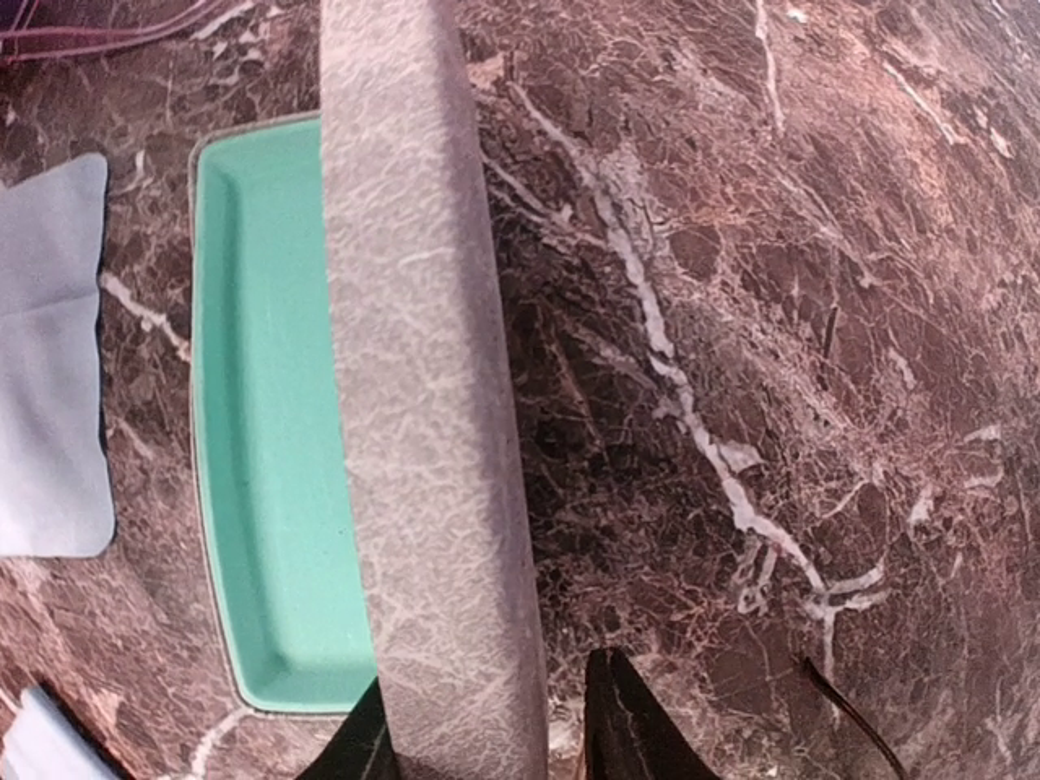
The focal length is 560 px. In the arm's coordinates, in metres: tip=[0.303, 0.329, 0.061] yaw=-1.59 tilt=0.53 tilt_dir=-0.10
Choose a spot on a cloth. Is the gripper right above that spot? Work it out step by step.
Cloth: pixel (56, 491)
Going straight down, the gripper lands at: (507, 673)
Error right in the image: about -0.146 m
Error up in the image: about 0.024 m
Image right, in the arm's axes = (cos(yaw), sin(yaw)) = (cos(-1.59), sin(-1.59)) = (-0.019, -1.000)
Image up, in the arm's axes = (-sin(yaw), cos(yaw)) = (1.000, -0.019)
Move = error right * image right + error up * image up = -0.146 * (-0.019, -1.000) + 0.024 * (1.000, -0.019) = (0.027, 0.146) m
New position = tip + move = (0.303, 0.329) + (0.027, 0.146) = (0.330, 0.475) m
Distance to move = sqrt(0.027^2 + 0.146^2) = 0.148 m
Lined up (within 0.02 m)? 0.148 >= 0.02, so no
